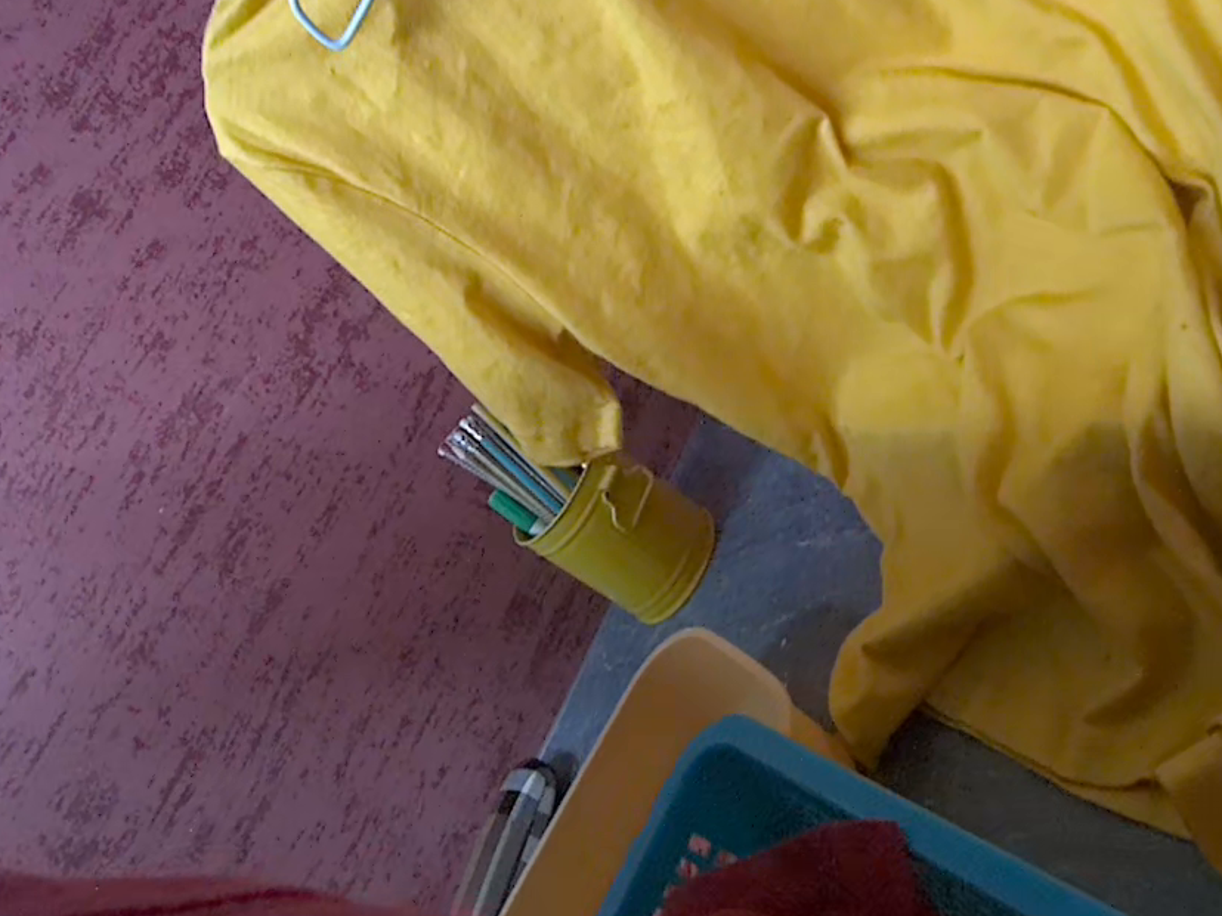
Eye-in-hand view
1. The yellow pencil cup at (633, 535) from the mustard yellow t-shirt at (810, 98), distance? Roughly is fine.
13 inches
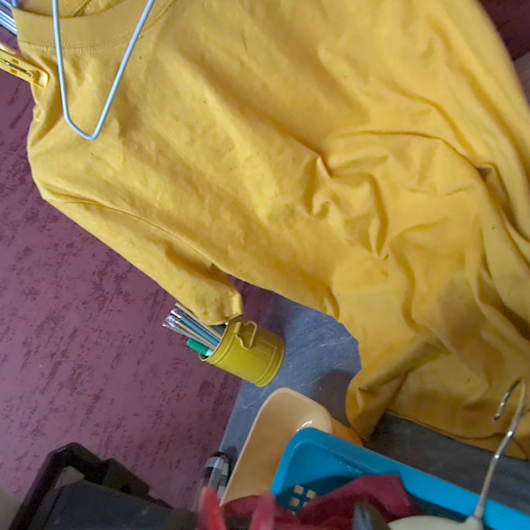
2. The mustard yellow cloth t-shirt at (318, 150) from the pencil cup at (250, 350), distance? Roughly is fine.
13 inches
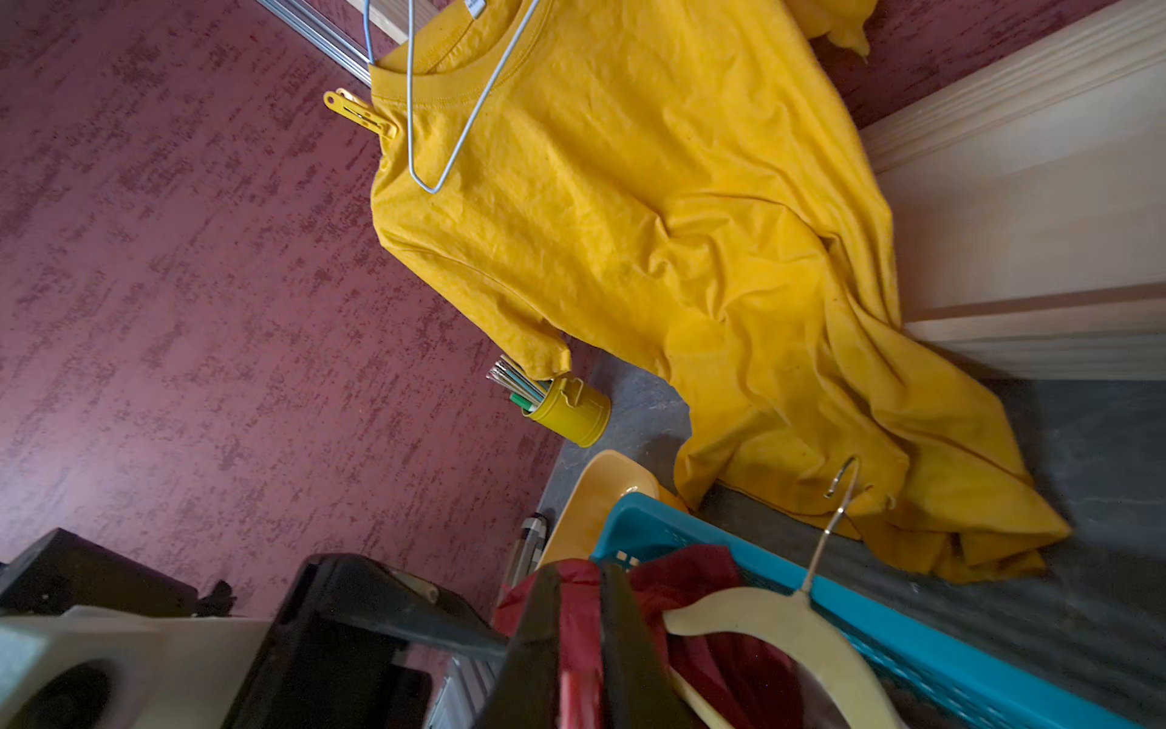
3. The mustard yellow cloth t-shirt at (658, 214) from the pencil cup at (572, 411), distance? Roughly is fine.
13 inches
